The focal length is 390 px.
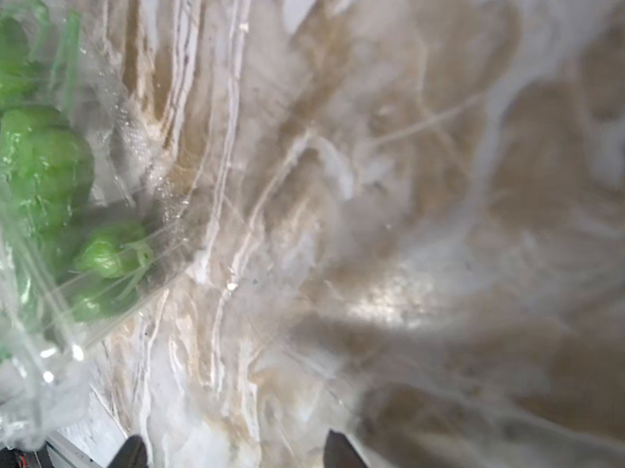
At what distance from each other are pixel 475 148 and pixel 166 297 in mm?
109

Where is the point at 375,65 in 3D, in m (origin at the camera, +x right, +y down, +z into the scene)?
(0.011, -0.029, 0.075)

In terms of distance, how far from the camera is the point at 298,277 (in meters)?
0.10

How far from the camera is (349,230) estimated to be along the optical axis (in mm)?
88

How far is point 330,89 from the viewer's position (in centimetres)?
8.1

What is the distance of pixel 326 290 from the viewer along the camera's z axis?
0.313 feet

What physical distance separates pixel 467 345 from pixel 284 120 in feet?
0.19

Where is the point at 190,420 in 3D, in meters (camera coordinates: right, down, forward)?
(-0.050, 0.070, 0.150)

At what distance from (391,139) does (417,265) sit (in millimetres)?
23

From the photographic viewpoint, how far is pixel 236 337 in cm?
11.9

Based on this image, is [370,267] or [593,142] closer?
[593,142]

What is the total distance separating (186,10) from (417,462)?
0.12 m

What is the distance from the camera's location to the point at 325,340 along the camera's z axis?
0.328ft

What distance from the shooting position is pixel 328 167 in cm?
8.6

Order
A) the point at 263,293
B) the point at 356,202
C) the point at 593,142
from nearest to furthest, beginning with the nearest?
the point at 593,142
the point at 356,202
the point at 263,293

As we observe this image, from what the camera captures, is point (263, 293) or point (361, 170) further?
point (263, 293)

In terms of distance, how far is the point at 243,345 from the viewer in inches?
4.67

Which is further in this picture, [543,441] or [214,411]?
[214,411]

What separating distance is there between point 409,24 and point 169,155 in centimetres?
7.4

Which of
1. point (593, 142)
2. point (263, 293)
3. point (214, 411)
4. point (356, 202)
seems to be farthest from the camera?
point (214, 411)

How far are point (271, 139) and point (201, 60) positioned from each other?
28mm

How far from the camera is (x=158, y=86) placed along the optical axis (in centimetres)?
10.7

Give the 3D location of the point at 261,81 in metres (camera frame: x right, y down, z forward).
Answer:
(-0.012, -0.033, 0.089)
